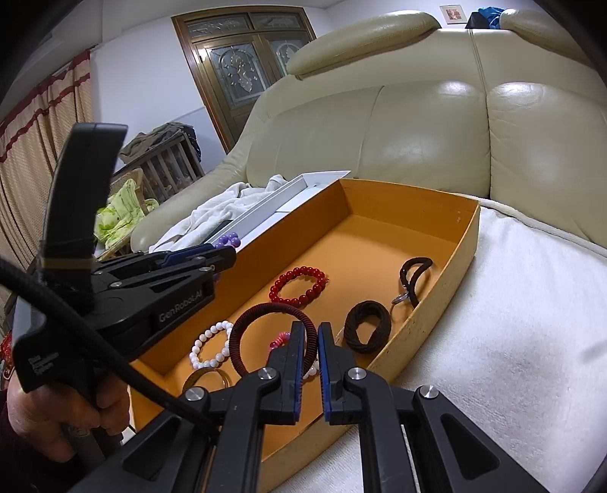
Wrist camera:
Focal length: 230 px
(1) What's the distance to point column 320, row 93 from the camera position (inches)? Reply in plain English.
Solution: Measured from the camera, point column 320, row 93 is 22 in away.
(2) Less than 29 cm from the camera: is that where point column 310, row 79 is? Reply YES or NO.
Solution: NO
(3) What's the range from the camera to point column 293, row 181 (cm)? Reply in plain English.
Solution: The camera sees point column 293, row 181 at a depth of 48 cm.
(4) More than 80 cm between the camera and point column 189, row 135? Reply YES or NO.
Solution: YES
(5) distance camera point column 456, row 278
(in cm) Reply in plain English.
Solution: The distance from the camera to point column 456, row 278 is 16 cm.
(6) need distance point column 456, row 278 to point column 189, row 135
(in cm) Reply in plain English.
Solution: Point column 456, row 278 and point column 189, row 135 sit about 216 cm from each other.
